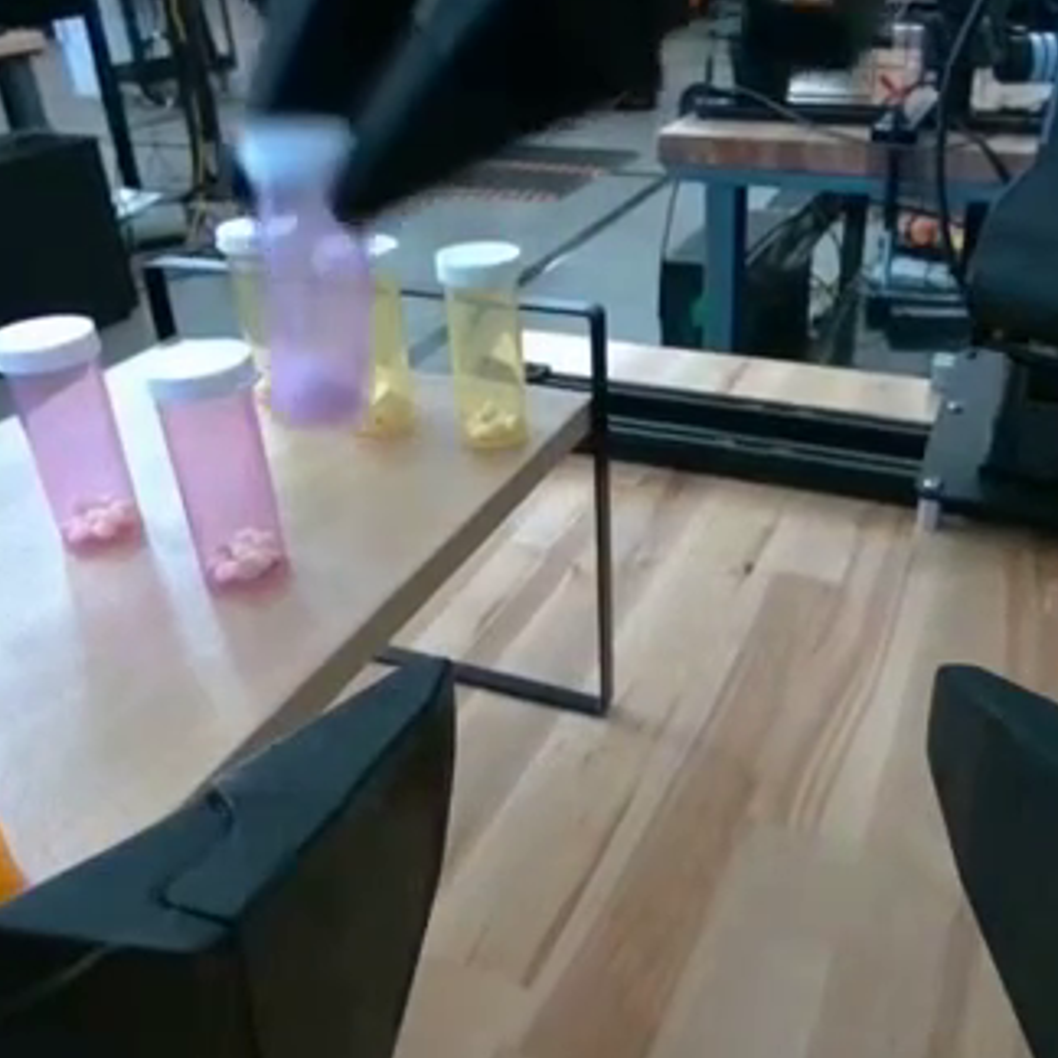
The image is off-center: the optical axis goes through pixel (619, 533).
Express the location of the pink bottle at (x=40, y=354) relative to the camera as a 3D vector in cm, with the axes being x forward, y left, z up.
(27.4, 15.0, 4.6)

